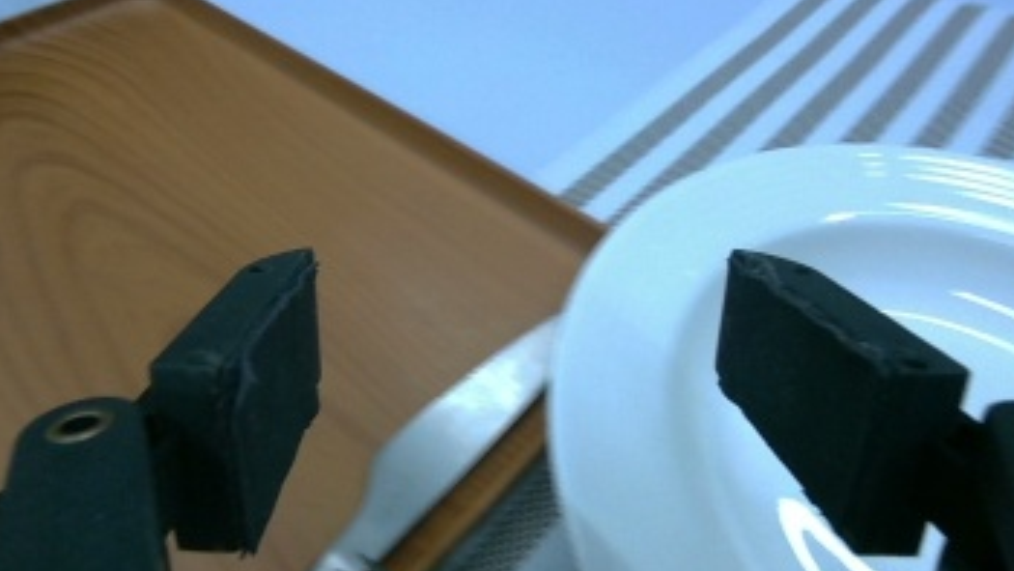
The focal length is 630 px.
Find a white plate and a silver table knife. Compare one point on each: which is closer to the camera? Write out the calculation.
White plate: at (943, 233), depth ≈ 19.3 cm
Silver table knife: at (438, 447), depth ≈ 16.9 cm
Comparison: 16.9 < 19.3
Closer: silver table knife
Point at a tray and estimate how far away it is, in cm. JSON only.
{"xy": [105, 149], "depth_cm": 27.8}
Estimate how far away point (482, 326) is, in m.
0.202
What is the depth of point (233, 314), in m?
0.079
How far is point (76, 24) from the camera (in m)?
0.365
